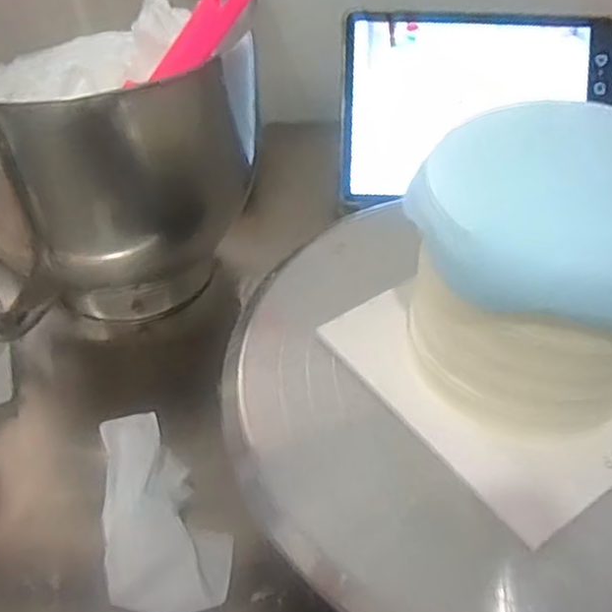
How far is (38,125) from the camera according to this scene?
0.423 meters

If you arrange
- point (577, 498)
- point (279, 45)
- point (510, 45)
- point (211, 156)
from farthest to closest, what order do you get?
1. point (279, 45)
2. point (510, 45)
3. point (211, 156)
4. point (577, 498)

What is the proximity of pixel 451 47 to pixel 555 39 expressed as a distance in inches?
3.66

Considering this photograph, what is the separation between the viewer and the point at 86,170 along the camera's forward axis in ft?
1.459

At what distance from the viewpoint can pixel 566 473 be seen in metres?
0.284

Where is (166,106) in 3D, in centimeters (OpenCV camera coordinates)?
(-8.6, -12.2, 43.5)

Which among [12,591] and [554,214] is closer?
[554,214]

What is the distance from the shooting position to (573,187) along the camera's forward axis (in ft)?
0.822

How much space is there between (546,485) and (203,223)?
12.80 inches

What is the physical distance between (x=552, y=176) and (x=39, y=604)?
14.09 inches

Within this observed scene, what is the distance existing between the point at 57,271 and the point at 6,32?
178 mm

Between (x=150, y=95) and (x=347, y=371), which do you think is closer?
(x=347, y=371)

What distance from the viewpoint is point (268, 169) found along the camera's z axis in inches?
26.78

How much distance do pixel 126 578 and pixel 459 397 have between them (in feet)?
0.720

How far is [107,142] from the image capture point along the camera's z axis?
17.17 inches

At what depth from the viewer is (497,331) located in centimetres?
26.4

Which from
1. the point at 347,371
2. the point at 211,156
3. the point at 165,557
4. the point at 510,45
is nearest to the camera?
the point at 347,371

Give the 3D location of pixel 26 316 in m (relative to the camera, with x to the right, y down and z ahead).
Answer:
(-0.178, 0.007, 0.441)

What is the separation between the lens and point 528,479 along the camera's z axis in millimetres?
280

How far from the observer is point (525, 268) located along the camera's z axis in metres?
0.244

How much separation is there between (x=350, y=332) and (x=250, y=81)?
21.2 centimetres

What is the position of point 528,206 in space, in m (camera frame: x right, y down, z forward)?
(0.082, -0.036, 0.250)

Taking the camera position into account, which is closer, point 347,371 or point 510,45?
point 347,371
